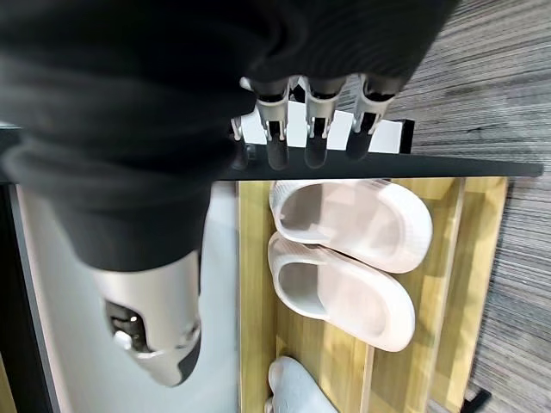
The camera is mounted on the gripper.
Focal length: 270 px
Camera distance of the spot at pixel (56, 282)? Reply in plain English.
The range from the camera to the spot at pixel (56, 282) is 30.7 cm.

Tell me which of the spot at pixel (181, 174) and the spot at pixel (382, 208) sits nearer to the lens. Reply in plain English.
In the depth comparison of the spot at pixel (181, 174) and the spot at pixel (382, 208), the closer one is the spot at pixel (181, 174).

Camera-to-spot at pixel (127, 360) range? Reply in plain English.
Judging by eye, the spot at pixel (127, 360) is 38.8 cm from the camera.

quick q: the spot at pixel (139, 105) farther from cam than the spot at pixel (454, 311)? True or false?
False

